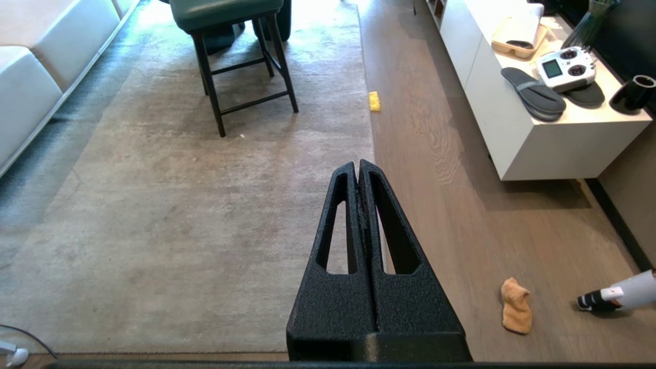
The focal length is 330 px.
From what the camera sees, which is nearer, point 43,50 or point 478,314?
point 478,314

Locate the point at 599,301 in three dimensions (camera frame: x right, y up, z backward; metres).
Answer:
(0.859, -0.344, -1.028)

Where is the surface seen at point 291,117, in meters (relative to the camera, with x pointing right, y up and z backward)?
(-0.192, 0.390, -1.723)

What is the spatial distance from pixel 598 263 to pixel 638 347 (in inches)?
11.17

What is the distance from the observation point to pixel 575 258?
3.969 feet

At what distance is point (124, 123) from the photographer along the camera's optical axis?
1737 millimetres

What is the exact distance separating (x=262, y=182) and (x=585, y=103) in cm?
124.7

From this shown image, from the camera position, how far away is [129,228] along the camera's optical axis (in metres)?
1.343

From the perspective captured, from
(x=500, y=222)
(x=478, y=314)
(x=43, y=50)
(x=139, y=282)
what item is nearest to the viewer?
(x=478, y=314)

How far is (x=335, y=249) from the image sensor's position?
1.152 m

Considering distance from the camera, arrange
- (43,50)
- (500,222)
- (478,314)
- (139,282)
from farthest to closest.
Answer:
(43,50) > (500,222) > (139,282) > (478,314)

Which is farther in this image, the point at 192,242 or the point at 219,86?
the point at 219,86

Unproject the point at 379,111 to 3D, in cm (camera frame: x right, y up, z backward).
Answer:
(27.0, 42.0, -173.5)

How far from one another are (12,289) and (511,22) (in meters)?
2.184

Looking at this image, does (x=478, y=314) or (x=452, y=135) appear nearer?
(x=478, y=314)

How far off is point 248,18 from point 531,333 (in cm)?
150.0

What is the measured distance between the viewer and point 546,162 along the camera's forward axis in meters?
1.218

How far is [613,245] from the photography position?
4.065 feet

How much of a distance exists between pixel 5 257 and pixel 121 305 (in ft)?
1.848

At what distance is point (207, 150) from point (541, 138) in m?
1.401

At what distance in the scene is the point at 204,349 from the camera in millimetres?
1067

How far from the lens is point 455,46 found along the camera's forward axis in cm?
177.1

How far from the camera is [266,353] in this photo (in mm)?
1005
